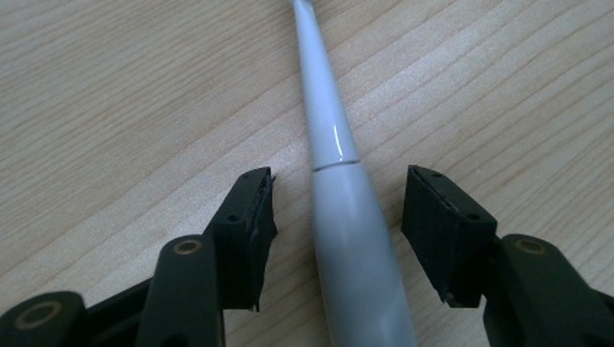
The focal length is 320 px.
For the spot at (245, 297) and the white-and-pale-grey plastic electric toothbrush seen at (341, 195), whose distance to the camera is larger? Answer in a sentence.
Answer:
Between the spot at (245, 297) and the white-and-pale-grey plastic electric toothbrush seen at (341, 195), the object deeper in the scene is the white-and-pale-grey plastic electric toothbrush seen at (341, 195).
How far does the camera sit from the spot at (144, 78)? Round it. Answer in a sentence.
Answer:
Looking through the camera, the spot at (144, 78) is about 12cm away.
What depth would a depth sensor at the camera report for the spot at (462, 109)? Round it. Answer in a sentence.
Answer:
The z-distance from the camera to the spot at (462, 109) is 11cm.
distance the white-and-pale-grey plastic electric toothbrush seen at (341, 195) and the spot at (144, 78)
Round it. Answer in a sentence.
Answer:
The straight-line distance between the white-and-pale-grey plastic electric toothbrush seen at (341, 195) and the spot at (144, 78) is 9cm.
